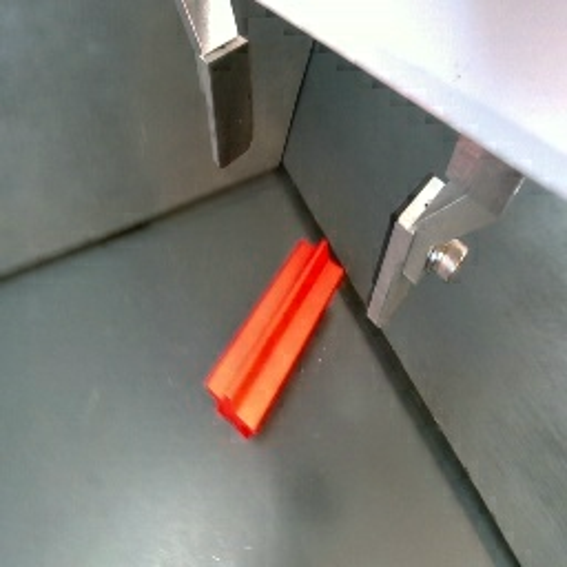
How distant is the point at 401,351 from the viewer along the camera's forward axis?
217 mm

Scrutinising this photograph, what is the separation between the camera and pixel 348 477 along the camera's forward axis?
19.5 cm

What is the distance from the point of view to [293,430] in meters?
0.205

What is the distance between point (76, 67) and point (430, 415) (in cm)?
28.8

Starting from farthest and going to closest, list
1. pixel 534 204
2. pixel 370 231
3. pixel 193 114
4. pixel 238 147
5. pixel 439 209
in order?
1. pixel 193 114
2. pixel 370 231
3. pixel 534 204
4. pixel 238 147
5. pixel 439 209

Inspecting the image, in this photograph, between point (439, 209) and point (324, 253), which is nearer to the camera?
point (439, 209)

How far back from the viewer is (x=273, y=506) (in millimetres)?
186

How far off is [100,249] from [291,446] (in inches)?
6.89

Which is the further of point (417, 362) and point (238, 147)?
point (417, 362)

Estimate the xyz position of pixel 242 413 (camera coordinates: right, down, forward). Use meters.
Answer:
(-0.018, 0.051, 0.185)

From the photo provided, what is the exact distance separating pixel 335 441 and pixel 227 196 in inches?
6.64

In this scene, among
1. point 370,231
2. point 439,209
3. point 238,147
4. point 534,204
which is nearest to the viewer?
point 439,209

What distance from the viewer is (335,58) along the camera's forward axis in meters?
0.277

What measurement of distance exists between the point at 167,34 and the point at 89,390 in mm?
192

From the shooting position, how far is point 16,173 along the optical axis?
22.9cm

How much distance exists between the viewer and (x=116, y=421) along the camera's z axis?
20.1cm

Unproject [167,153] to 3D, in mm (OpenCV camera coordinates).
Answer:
(-83, -75, 261)

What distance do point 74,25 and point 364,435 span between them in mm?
273

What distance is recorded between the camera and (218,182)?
10.98 inches

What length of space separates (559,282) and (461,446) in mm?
81

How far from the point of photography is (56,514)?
0.585 feet

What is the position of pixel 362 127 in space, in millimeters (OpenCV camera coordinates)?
(63, -88, 255)

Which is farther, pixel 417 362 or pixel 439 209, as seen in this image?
pixel 417 362
